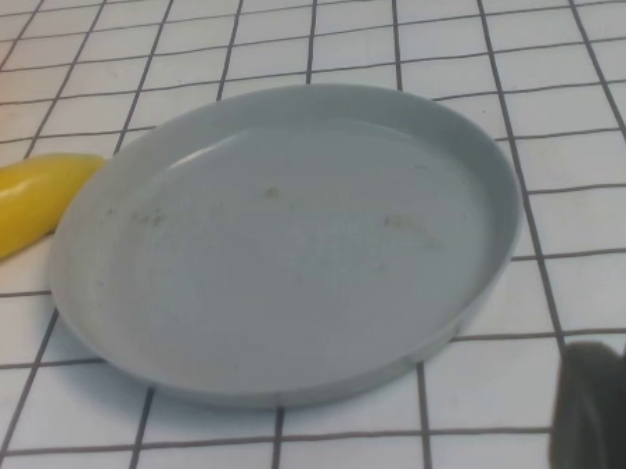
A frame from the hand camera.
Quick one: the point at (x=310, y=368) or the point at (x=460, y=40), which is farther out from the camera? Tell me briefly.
The point at (x=460, y=40) is the more distant one.
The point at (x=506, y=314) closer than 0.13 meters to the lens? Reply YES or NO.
NO
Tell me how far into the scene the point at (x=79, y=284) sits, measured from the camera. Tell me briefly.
I'd estimate 0.346 meters.
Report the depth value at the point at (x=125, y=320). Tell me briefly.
That's 0.334 meters.
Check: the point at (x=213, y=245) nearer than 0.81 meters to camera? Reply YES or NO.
YES
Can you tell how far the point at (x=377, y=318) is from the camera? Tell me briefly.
It's roughly 0.316 meters from the lens.
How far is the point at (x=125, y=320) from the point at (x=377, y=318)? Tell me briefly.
About 0.101 meters.
